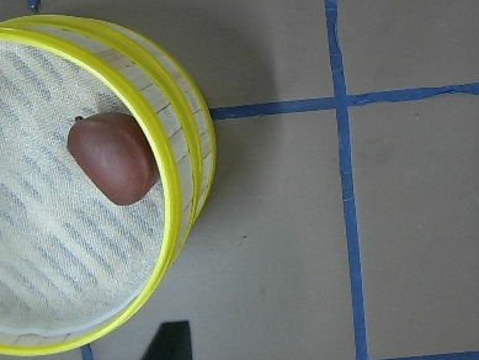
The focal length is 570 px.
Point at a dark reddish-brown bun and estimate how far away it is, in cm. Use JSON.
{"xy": [113, 158], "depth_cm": 37.2}
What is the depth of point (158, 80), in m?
0.398
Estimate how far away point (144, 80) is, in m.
0.383
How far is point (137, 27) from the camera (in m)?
0.472
